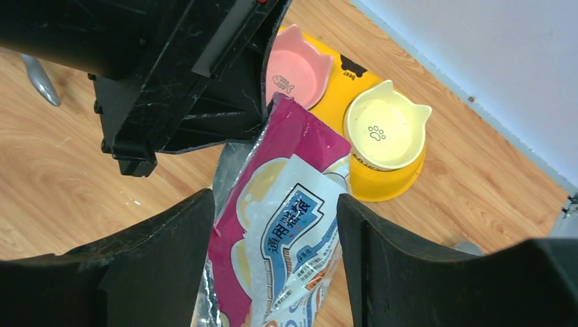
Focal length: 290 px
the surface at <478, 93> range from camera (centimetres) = 55.0
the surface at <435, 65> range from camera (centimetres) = 55.4
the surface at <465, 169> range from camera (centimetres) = 51.6
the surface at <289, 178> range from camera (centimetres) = 20.6
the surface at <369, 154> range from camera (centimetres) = 44.8
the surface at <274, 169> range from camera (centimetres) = 19.9
